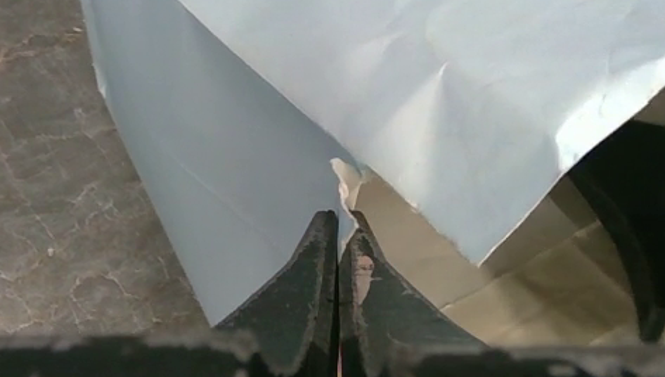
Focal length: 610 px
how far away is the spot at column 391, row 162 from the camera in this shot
0.128m.
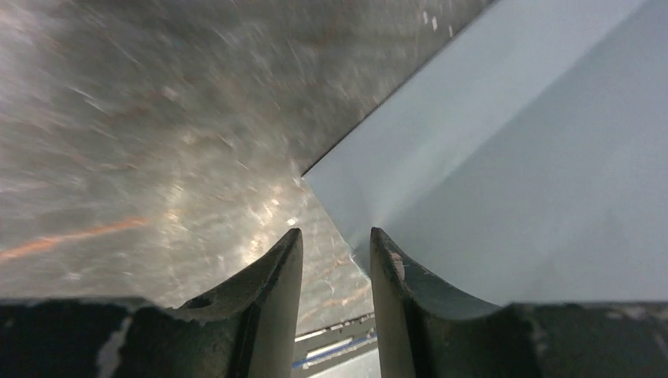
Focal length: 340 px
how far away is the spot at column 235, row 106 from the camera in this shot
0.138m.
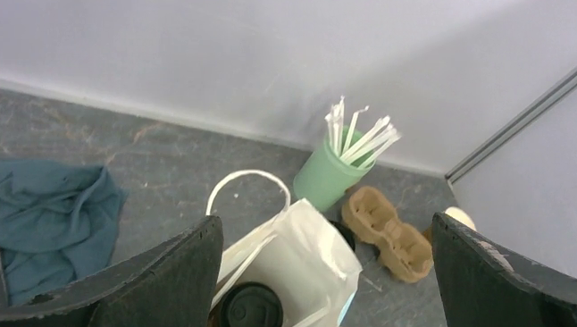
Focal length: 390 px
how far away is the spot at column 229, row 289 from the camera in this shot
0.516m.
